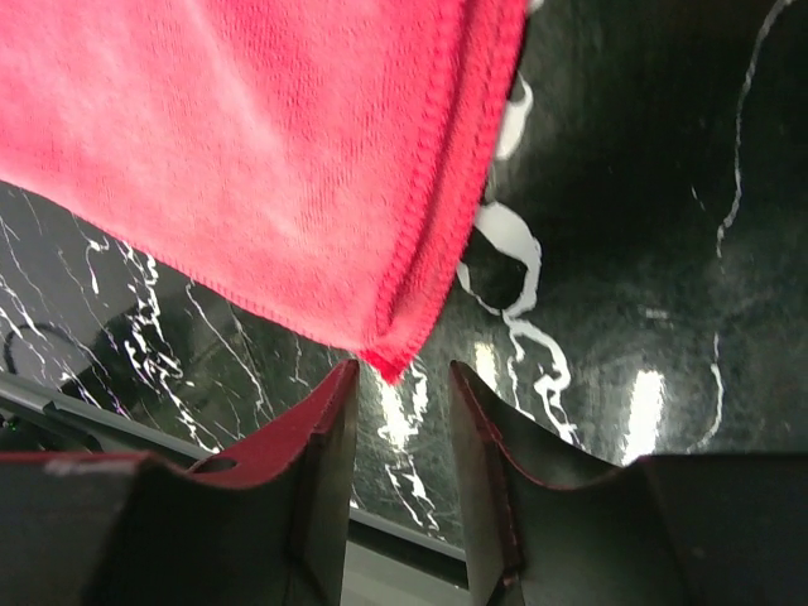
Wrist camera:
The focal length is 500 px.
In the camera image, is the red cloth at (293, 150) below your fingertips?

No.

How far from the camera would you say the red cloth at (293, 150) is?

It's about 14.3 cm away.

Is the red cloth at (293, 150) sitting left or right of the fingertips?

The red cloth at (293, 150)? left.

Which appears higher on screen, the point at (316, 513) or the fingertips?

In the camera image, the fingertips appear higher than the point at (316, 513).

